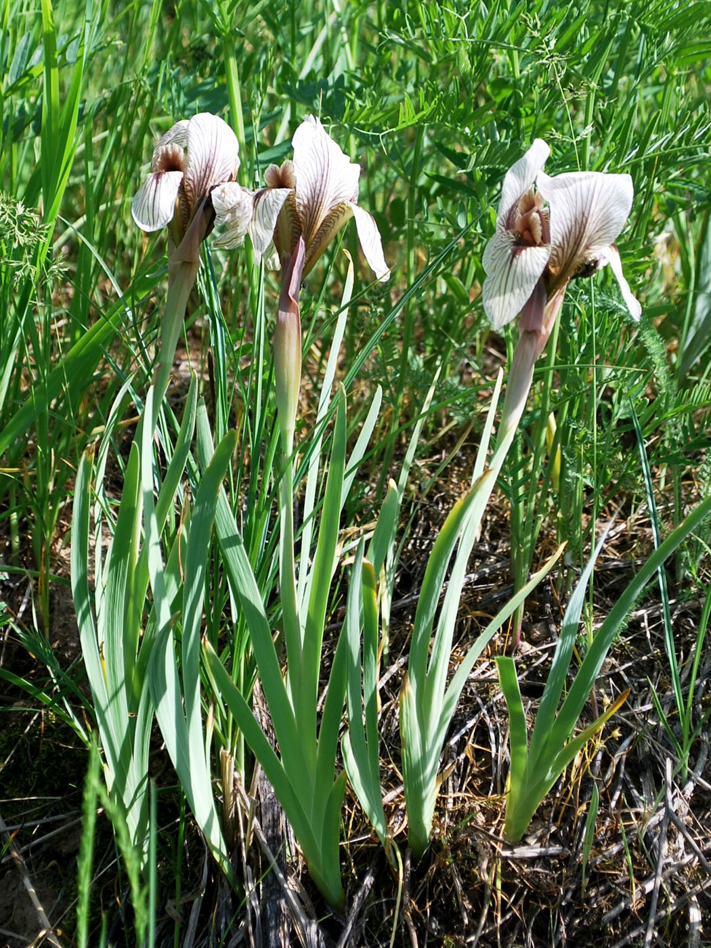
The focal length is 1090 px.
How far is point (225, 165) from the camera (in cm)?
54.0
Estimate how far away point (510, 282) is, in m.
0.515
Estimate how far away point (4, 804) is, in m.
0.665
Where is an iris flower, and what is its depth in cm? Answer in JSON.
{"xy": [187, 211], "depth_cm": 55.1}
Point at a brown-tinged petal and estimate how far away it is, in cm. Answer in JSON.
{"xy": [320, 177], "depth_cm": 52.9}
